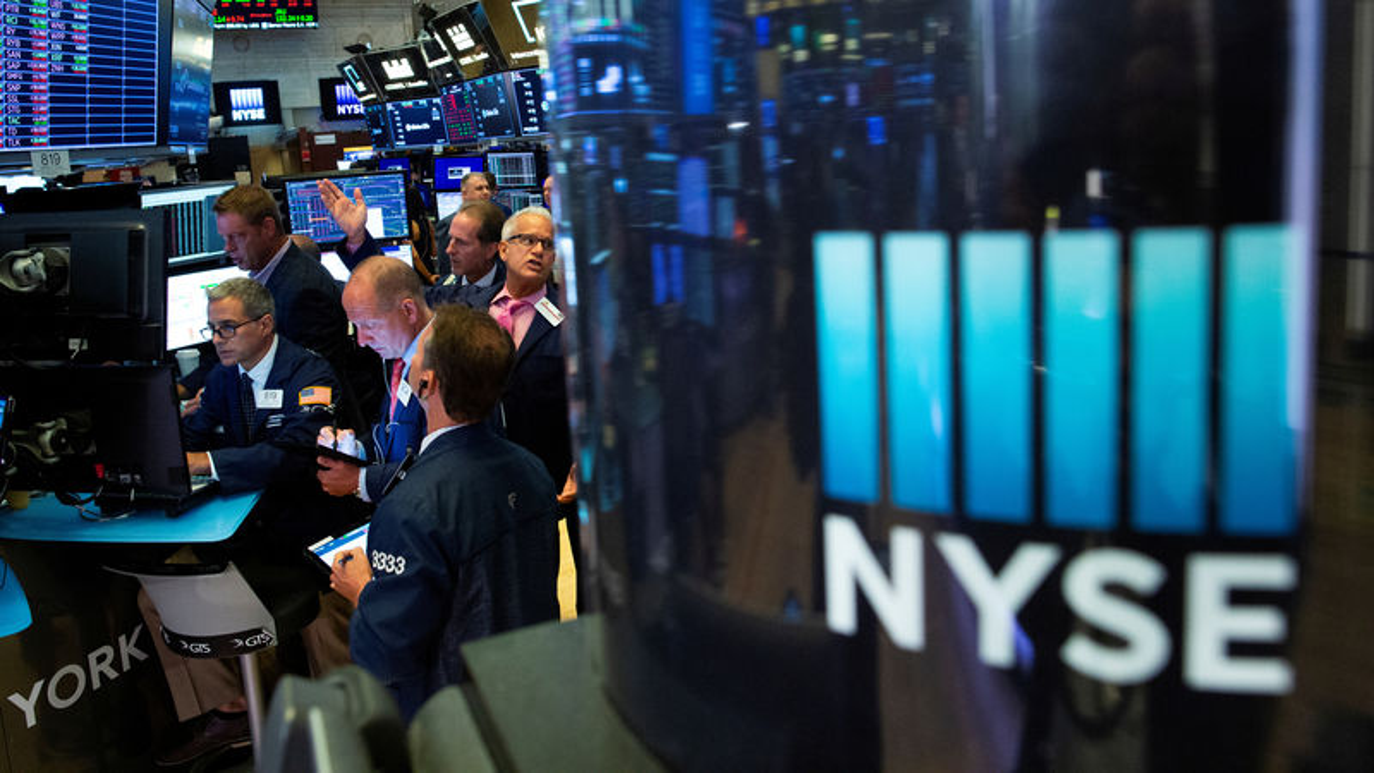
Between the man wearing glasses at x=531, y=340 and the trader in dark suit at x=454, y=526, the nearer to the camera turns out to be the trader in dark suit.
